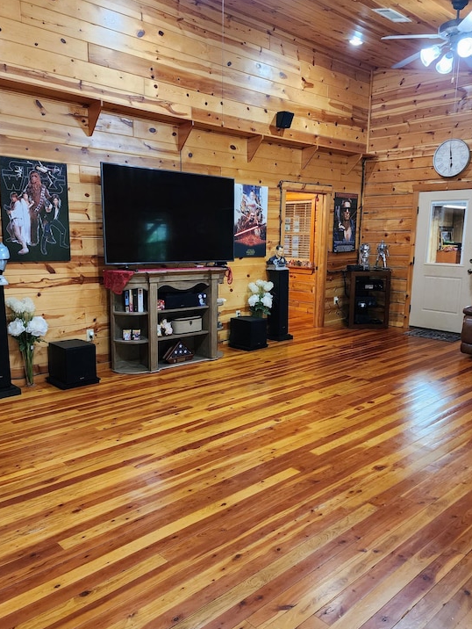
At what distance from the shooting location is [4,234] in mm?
4253

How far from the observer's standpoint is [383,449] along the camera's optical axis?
10.3 feet

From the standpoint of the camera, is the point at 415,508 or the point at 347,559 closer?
the point at 347,559

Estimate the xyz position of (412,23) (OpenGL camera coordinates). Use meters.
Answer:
(1.91, 3.15, -5.12)

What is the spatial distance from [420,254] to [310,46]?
333 cm

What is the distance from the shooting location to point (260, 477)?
2.79 metres

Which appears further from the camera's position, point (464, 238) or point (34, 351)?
point (464, 238)

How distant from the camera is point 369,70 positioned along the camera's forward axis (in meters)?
7.37

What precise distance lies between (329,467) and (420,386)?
205 cm

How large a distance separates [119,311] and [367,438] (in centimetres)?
272

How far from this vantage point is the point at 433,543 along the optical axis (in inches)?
86.1

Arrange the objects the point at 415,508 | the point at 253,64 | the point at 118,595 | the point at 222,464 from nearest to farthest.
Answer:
the point at 118,595 < the point at 415,508 < the point at 222,464 < the point at 253,64

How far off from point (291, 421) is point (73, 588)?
2045 millimetres

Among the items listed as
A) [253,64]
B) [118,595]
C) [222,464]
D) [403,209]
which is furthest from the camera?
[403,209]

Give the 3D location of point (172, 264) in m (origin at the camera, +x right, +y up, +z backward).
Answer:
(-0.70, 0.55, -5.34)

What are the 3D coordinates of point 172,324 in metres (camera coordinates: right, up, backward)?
(-0.68, -0.11, -5.17)

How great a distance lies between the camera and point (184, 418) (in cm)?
369

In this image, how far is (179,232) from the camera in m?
5.18

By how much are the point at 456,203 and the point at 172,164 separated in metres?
4.04

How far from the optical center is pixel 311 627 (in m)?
1.71

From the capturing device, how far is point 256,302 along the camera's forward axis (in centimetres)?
619

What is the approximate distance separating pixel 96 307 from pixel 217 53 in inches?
127

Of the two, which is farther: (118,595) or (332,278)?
(332,278)
